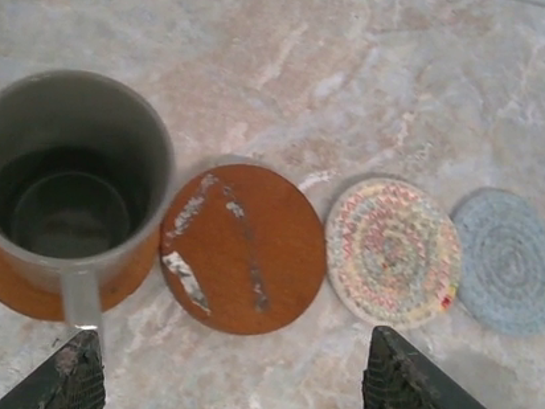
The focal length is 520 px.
- Of two statements, 'the multicoloured woven coaster located at (394, 250) is left of the centre' and 'the multicoloured woven coaster located at (394, 250) is right of the centre', which is true, the first or the second?
- The second
- Which direction in the picture, left or right, would the grey mug located at (68, 176) travel if it were pushed directly toward the gripper?
- Right
